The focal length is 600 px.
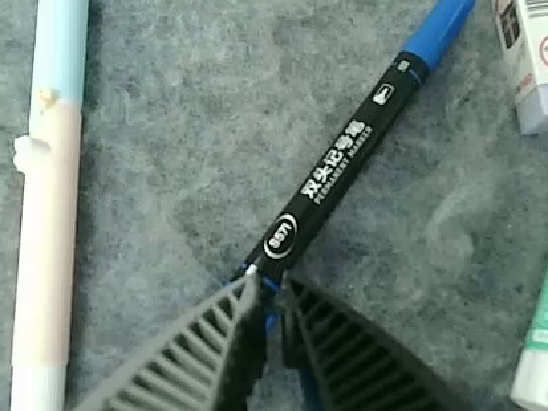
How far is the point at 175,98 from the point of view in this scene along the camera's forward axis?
6.68 inches

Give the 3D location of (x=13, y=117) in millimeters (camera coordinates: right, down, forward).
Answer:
(-68, -23, 165)

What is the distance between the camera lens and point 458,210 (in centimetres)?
16.2

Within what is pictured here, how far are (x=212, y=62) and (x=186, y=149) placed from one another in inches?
1.02

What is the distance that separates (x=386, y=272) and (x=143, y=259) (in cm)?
6.5

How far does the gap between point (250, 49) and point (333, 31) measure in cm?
2.4

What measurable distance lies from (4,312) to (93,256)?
2.4 centimetres

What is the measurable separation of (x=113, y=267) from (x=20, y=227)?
0.085 feet

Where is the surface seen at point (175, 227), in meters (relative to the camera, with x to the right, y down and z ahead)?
(-0.026, 0.006, 0.162)

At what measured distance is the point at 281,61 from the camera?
17.0 cm

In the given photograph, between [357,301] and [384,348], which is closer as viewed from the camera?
[384,348]

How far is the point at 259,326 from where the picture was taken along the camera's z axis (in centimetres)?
12.9

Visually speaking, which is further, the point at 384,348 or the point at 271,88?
the point at 271,88

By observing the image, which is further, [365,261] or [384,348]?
[365,261]

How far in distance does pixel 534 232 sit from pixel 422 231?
0.101 feet

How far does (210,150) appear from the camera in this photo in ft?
0.544

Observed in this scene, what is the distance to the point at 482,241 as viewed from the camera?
15.9 centimetres

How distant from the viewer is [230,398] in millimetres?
102

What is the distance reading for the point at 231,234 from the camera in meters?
0.160

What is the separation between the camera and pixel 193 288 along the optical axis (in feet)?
0.518

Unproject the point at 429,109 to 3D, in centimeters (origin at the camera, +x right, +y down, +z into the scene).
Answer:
(4.4, -2.7, 16.8)
